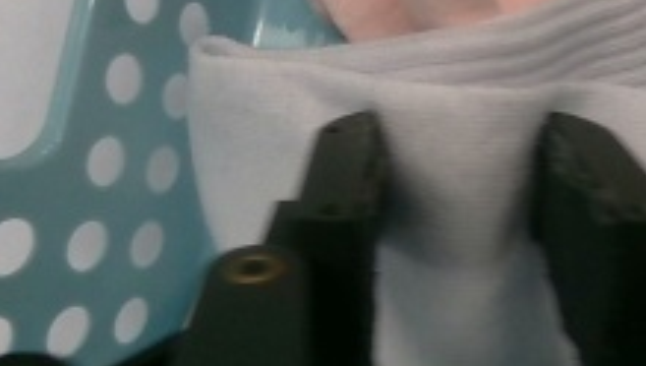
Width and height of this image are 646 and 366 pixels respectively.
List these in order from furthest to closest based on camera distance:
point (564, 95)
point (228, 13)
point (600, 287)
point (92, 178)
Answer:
point (228, 13) > point (92, 178) > point (564, 95) > point (600, 287)

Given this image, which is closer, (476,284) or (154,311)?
(476,284)

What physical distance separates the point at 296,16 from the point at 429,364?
8.5 cm

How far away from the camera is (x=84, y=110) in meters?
0.11

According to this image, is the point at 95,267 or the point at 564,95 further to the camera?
the point at 95,267

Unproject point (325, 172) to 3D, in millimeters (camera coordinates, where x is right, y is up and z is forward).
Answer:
(1, 1, 82)

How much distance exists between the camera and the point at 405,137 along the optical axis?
0.09 metres

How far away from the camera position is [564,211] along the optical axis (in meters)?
0.08

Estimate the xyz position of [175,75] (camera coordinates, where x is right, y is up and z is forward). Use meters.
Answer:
(-0.026, 0.020, 0.118)

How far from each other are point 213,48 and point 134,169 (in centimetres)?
2.7

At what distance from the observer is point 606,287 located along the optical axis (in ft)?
0.23

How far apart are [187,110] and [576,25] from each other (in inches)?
2.69

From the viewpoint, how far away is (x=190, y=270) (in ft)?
0.46

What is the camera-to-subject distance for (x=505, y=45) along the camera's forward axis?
0.09 metres

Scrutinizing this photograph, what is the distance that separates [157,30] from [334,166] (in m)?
0.06

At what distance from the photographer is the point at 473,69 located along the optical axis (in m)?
0.09

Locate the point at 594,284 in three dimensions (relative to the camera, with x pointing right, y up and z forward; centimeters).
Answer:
(3.2, -1.2, 7.3)

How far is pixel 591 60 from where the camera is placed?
0.09 metres

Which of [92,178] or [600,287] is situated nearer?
[600,287]

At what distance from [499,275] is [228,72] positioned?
5.4 cm

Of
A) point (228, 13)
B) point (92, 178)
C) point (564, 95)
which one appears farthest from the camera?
point (228, 13)

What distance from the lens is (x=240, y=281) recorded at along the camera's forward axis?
69 mm
